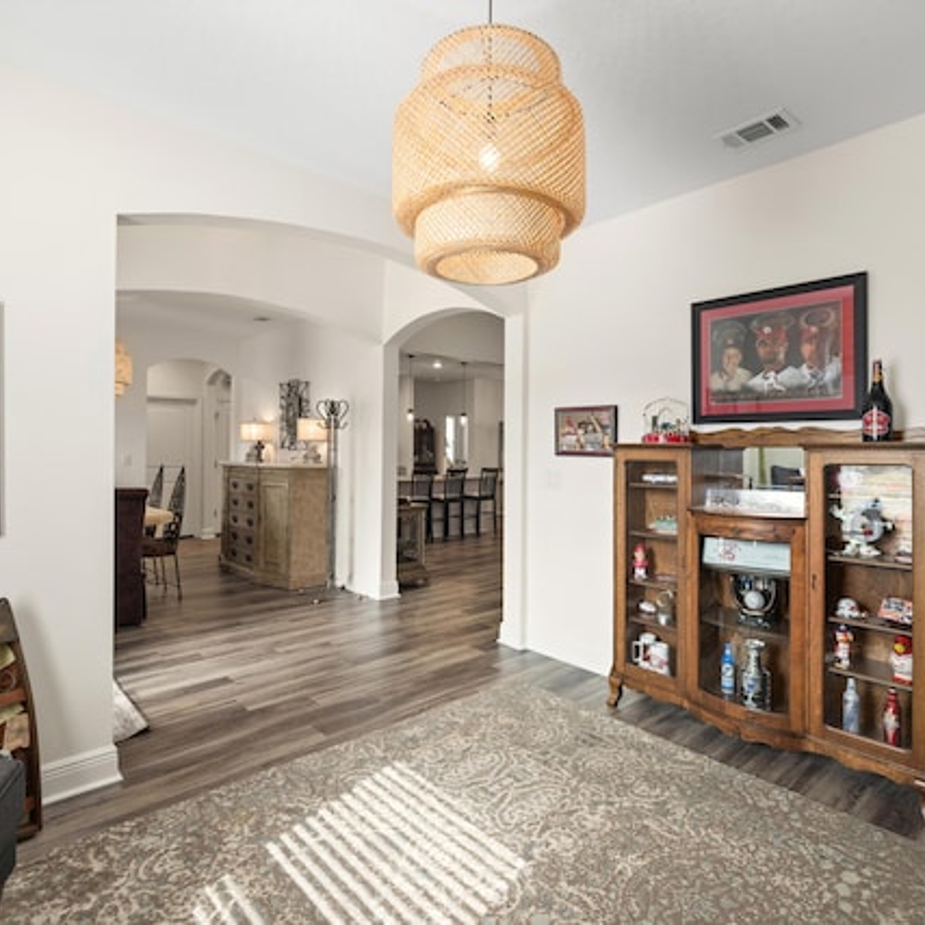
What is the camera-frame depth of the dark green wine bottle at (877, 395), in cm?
254.7
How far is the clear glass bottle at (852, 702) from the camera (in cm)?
259.2
